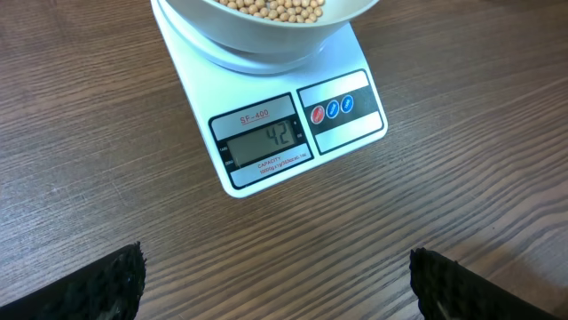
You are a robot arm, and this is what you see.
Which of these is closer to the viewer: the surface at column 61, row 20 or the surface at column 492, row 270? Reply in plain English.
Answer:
The surface at column 61, row 20.
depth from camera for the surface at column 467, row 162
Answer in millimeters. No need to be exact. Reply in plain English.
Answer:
The surface at column 467, row 162 sits about 288 millimeters away.
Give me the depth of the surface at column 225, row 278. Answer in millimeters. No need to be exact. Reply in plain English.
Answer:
Maybe 212 millimeters.
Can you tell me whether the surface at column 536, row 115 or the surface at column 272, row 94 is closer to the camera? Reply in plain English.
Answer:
The surface at column 272, row 94, by the look of it.
